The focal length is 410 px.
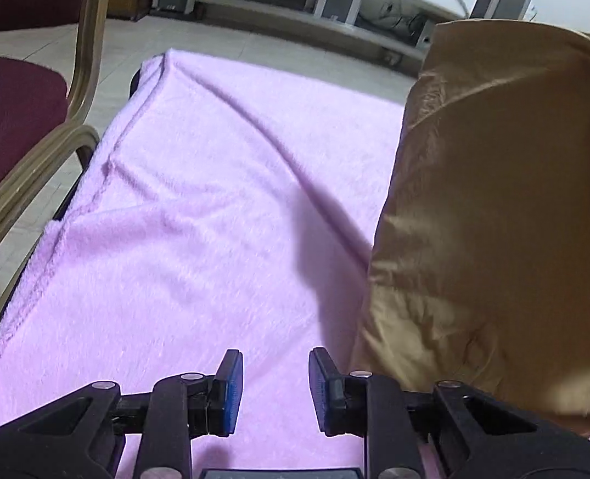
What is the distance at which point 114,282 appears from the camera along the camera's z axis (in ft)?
0.751

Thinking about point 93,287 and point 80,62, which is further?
point 80,62

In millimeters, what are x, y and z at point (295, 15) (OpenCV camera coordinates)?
(11, -1210, 1954)

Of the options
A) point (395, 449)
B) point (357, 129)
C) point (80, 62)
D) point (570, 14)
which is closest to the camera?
point (395, 449)

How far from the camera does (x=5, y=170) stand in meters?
0.245

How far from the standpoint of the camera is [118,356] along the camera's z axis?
0.642 feet

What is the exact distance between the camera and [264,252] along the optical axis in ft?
0.936

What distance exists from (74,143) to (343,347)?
28.9 centimetres

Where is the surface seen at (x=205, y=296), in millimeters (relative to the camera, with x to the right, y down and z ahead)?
(-55, 34, 243)

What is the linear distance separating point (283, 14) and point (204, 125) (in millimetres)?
1884

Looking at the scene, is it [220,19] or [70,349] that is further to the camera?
[220,19]

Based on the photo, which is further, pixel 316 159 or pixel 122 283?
pixel 316 159

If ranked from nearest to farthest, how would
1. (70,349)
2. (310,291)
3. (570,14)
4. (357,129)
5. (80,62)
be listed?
(70,349)
(310,291)
(80,62)
(357,129)
(570,14)

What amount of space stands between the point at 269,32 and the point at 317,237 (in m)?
2.158

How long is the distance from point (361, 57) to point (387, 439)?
2444 mm

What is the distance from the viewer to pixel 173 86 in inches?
17.77

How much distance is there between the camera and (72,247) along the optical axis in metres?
0.234

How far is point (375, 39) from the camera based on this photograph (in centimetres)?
205.6

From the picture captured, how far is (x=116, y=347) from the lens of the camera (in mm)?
199

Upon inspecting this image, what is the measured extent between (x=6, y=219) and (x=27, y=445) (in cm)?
23.4

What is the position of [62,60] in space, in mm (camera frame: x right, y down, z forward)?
(-922, -735, 1323)

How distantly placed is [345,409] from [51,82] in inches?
15.56

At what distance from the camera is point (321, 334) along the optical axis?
247 millimetres
